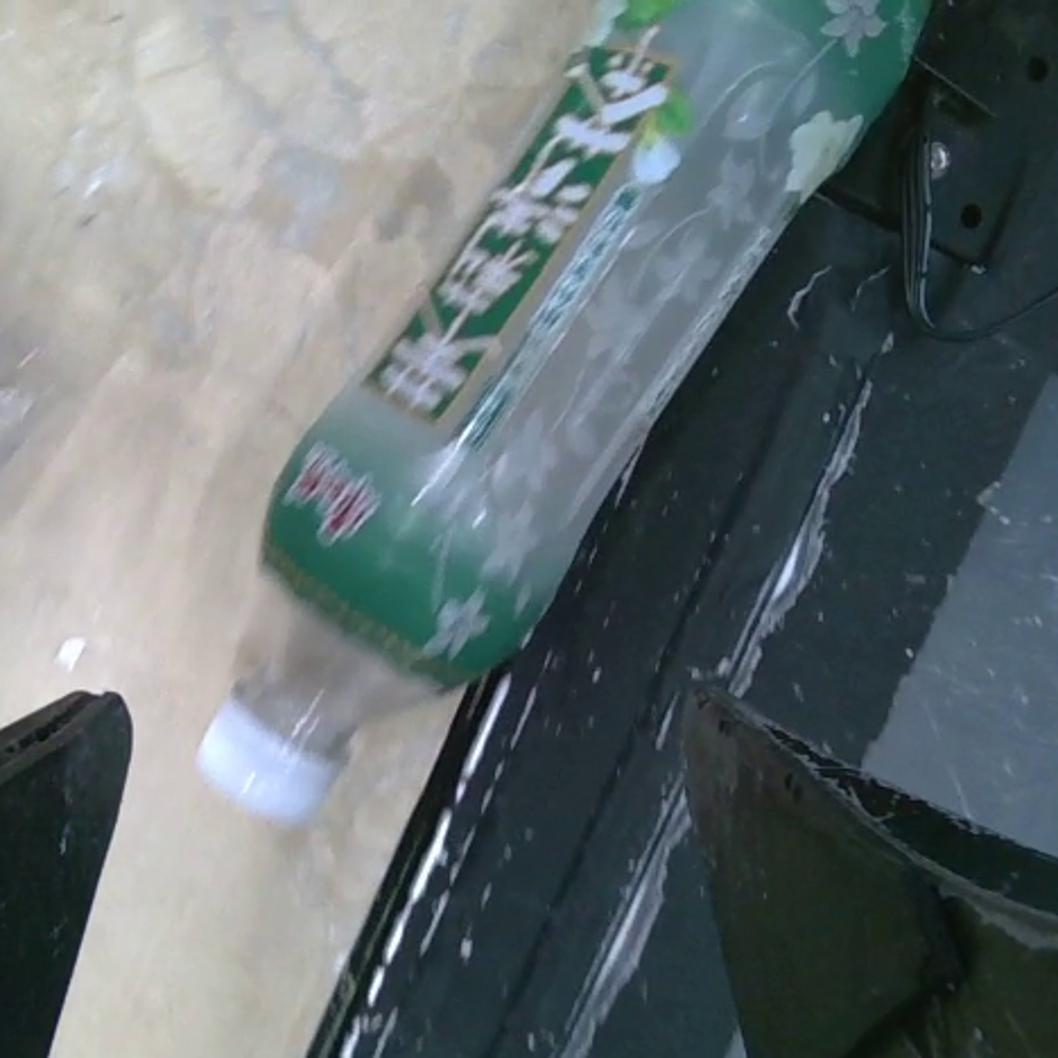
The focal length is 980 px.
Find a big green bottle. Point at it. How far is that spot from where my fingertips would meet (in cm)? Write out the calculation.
Where the fingertips would meet: at (401, 711), depth ≈ 14.8 cm
Big green bottle: at (460, 462), depth ≈ 18.4 cm
Forward = object depth - fingertip depth = 18.4 - 14.8 = 3.6 cm
Right of the fingertips ≈ 0.9 cm
Down from the fingertips ≈ -4.1 cm
Total distance = √(forward² + right² + down²) = √(3.6² + 0.9² + (-4.1)²) = 5.5 cm
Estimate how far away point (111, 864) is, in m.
0.248
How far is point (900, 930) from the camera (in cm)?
7.9
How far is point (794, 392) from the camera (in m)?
0.258
